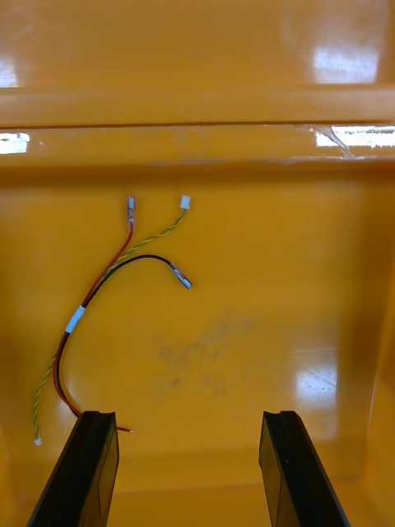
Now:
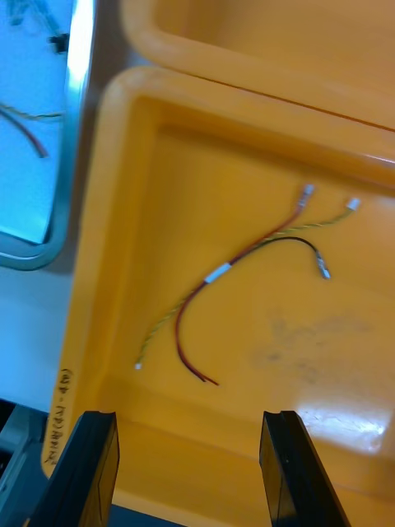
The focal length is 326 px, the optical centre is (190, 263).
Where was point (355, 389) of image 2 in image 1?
[270, 384]
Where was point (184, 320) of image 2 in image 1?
[65, 378]
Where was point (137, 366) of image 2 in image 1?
[38, 442]
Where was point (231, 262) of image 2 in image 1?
[85, 304]
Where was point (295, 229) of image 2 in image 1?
[137, 247]
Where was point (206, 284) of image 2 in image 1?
[68, 335]
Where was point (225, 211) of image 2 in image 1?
[55, 252]
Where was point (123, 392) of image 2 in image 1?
[35, 473]
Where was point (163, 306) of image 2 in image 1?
[36, 372]
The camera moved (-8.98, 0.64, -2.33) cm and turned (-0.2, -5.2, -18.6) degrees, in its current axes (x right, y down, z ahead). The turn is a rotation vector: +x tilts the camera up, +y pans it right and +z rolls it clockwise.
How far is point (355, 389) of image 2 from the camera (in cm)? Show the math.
Match in image 1: (270, 384)
Lens distortion: small
Without the rotation = (270, 384) rotated by (0.2, 5.2, 18.6) degrees = (257, 410)
Parallax in x = 257 − 355 = -98 px
Pixels from centre = 257 − 190 = 67 px
Depth = (focal length × move right − pixels from centre × move ahead) / parallax = (326 × (-8.98) − 67 × (-2.33)) / (-98) = (-2927.48 − (-156.11)) / (-98) = -2771.37 / (-98) = 28.3 cm
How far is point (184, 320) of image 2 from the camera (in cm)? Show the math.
Match in image 1: (65, 378)
Lens distortion: small
Without the rotation = (65, 378) rotated by (0.2, 5.2, 18.6) degrees = (69, 333)
Parallax in x = 69 − 184 = -115 px
Pixels from centre = 69 − 190 = -121 px
Depth = (focal length × move right − pixels from centre × move ahead) / parallax = (326 × (-8.98) − (-121) × (-2.33)) / (-115) = (-2927.48 − 281.93) / (-115) = -3209.41 / (-115) = 27.9 cm
